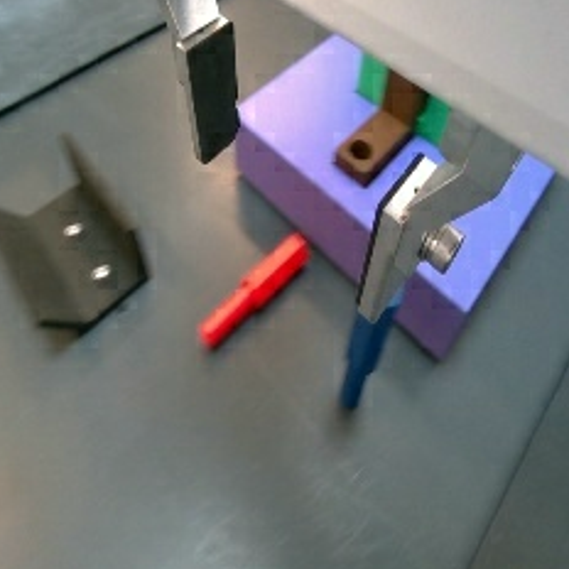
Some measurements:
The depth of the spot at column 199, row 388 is 0.28m.
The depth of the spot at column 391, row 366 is 0.29m.
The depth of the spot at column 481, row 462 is 0.26m.
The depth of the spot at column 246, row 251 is 0.34m.
